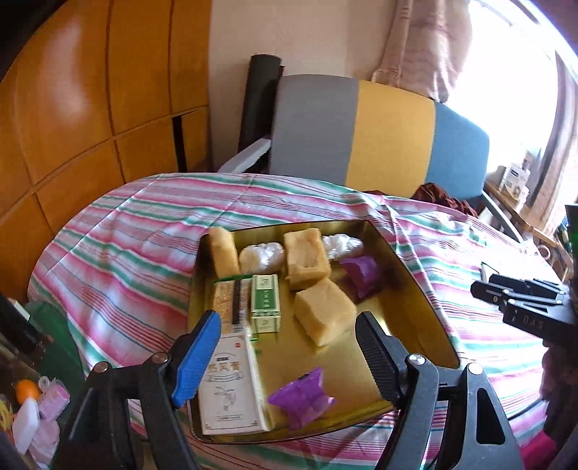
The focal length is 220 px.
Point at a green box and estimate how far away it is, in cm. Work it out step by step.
Pixel: (266, 312)
Edges: (251, 303), (279, 303)
Apparent size = 279 - 251 = 28 px
Actual size ~ 3.3 cm
Depth = focal length * actual size / apparent size = 220 * 3.3 / 28 = 25.9 cm
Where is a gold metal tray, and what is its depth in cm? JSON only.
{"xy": [288, 354], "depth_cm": 23.7}
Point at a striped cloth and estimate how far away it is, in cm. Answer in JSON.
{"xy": [119, 266], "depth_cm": 30.9}
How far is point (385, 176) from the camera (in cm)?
91.1
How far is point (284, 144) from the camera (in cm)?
95.9
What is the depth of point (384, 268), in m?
0.319
